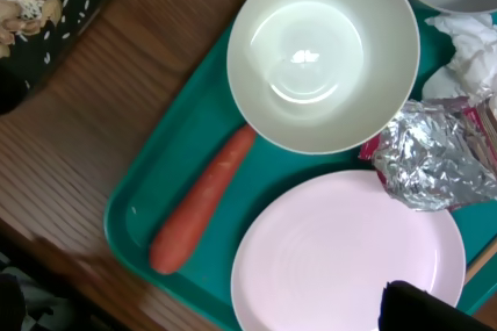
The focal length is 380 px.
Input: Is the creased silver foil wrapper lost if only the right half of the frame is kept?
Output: no
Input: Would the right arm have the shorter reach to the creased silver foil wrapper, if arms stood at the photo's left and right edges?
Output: yes
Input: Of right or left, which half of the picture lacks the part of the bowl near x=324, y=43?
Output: left
